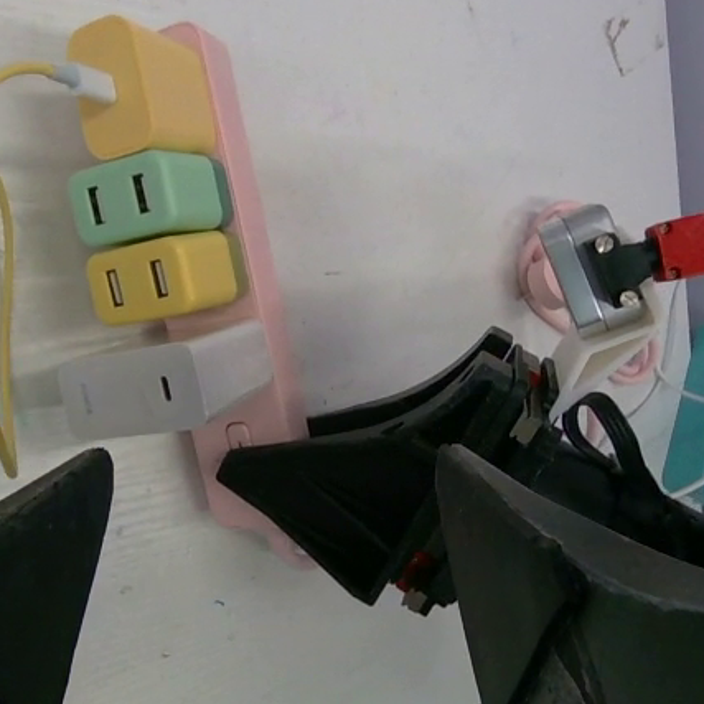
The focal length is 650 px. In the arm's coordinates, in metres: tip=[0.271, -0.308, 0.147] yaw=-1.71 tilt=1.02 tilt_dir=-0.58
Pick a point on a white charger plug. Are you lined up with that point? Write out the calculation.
White charger plug: at (170, 388)
Going straight down, the gripper lands at: (154, 435)
Error right in the picture ~ 0.003 m
Error up in the picture ~ 0.016 m
Picture right, in the arm's axes = (cos(yaw), sin(yaw)) = (cos(-1.71), sin(-1.71)) = (-0.139, -0.990)
Picture up, in the arm's axes = (-sin(yaw), cos(yaw)) = (0.990, -0.139)
Move = error right * picture right + error up * picture up = 0.003 * (-0.139, -0.990) + 0.016 * (0.990, -0.139) = (0.015, -0.005) m
Target = tip + move = (0.271, -0.308) + (0.015, -0.005) = (0.286, -0.313) m
Distance to move = sqrt(0.015**2 + (-0.005)**2) = 0.016 m
Lined up (within 0.02 m)? 0.016 < 0.02, so yes
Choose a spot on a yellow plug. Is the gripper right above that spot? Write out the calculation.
Yellow plug: at (162, 109)
Going straight down, the gripper lands at: (154, 435)
Error right in the picture ~ -0.001 m
Error up in the picture ~ 0.106 m
Picture right, in the arm's axes = (cos(yaw), sin(yaw)) = (cos(-1.71), sin(-1.71)) = (-0.139, -0.990)
Picture up, in the arm's axes = (-sin(yaw), cos(yaw)) = (0.990, -0.139)
Move = error right * picture right + error up * picture up = -0.001 * (-0.139, -0.990) + 0.106 * (0.990, -0.139) = (0.105, -0.014) m
Target = tip + move = (0.271, -0.308) + (0.105, -0.014) = (0.376, -0.322) m
Distance to move = sqrt(0.105**2 + (-0.014)**2) = 0.106 m
Lined up (within 0.02 m)? 0.106 >= 0.02, so no
